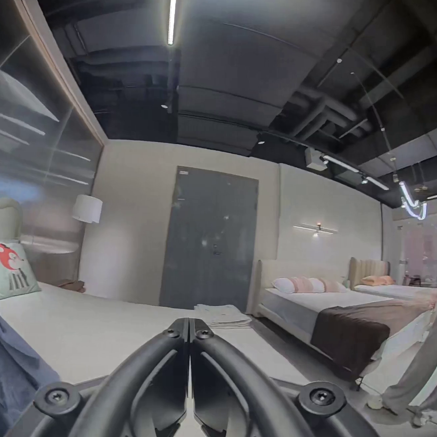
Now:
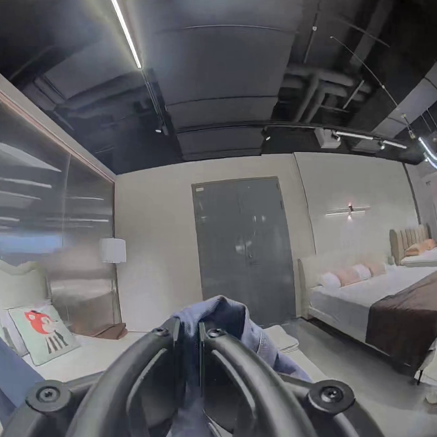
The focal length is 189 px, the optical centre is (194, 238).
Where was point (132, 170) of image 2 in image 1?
[124, 138]
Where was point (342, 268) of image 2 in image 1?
[298, 277]
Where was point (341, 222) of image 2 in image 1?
[306, 237]
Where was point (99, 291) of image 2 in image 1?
[64, 247]
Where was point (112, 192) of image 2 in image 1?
[99, 155]
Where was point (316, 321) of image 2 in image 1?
[264, 319]
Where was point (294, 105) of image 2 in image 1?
[294, 121]
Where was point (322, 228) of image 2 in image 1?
[288, 238]
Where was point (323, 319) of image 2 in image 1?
[272, 318]
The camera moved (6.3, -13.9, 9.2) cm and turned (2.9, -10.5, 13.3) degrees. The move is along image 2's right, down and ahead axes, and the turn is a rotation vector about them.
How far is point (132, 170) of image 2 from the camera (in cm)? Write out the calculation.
In image 1: (124, 138)
Lens distortion: too large to triangulate
Estimated depth: about 315.8 cm
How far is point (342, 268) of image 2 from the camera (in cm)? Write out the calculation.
In image 1: (298, 277)
Lens distortion: too large to triangulate
Estimated depth: about 222.5 cm
